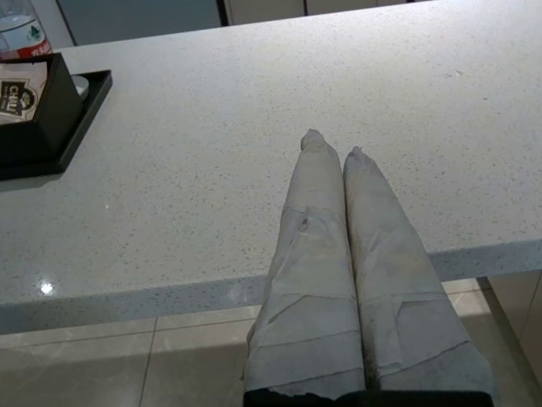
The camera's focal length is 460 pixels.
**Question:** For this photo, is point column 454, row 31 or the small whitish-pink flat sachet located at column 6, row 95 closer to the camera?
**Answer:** the small whitish-pink flat sachet located at column 6, row 95

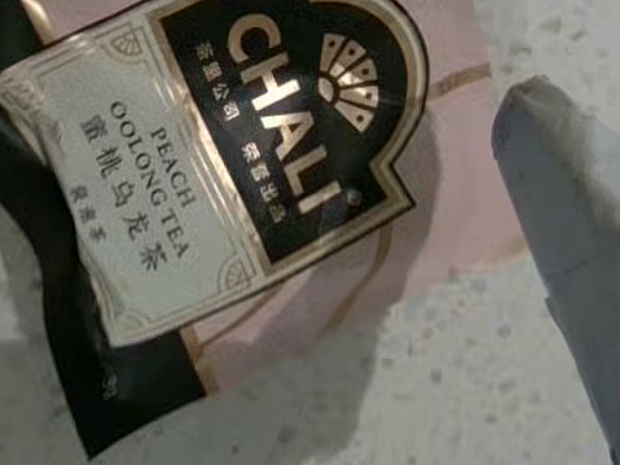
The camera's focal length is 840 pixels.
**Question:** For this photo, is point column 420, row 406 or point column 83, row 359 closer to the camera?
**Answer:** point column 83, row 359

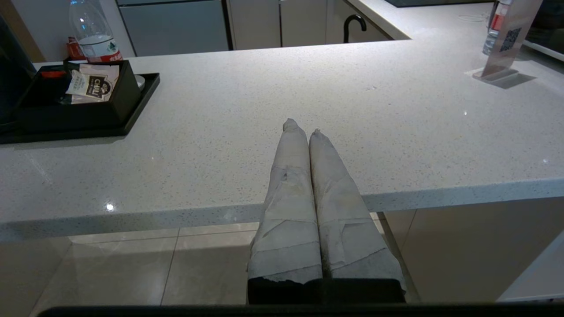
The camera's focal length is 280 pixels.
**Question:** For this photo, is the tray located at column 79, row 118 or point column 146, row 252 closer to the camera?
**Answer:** the tray located at column 79, row 118

